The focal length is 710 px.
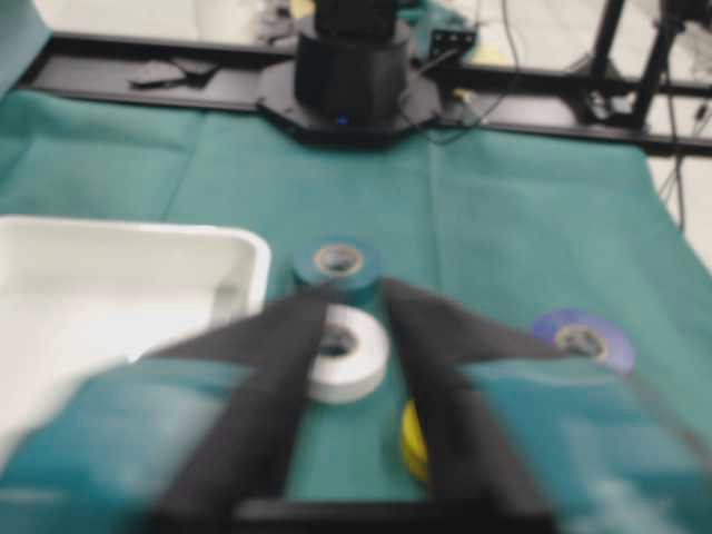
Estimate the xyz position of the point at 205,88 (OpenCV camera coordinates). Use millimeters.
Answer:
(-188, -236, 959)

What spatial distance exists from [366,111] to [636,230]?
34.2cm

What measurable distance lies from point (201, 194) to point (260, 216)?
7.4 cm

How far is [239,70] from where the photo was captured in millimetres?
1020

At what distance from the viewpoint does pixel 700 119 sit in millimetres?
992

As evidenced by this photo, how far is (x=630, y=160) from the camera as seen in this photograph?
88.0cm

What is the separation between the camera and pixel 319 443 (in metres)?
0.476

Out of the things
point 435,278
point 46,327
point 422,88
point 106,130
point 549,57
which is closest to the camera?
point 46,327

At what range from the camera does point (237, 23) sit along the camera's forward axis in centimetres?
309.0

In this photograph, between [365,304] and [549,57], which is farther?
[549,57]

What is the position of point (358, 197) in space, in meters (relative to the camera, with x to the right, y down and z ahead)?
(0.016, -0.070, 0.759)

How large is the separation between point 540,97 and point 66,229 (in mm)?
711

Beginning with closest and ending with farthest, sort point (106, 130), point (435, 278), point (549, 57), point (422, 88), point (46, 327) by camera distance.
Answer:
point (46, 327) → point (435, 278) → point (106, 130) → point (422, 88) → point (549, 57)

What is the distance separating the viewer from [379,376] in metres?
0.518

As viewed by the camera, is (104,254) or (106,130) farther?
(106,130)

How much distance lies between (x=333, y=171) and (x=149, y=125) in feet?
0.783

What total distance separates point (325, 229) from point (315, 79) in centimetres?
25.2

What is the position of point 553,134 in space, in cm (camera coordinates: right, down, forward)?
(27.2, -16.7, 91.8)

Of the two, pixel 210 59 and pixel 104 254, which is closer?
pixel 104 254

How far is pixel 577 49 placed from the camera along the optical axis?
3.381 meters

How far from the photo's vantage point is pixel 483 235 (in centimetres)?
71.7

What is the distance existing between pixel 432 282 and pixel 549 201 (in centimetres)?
21.8

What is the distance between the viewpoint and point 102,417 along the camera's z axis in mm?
99
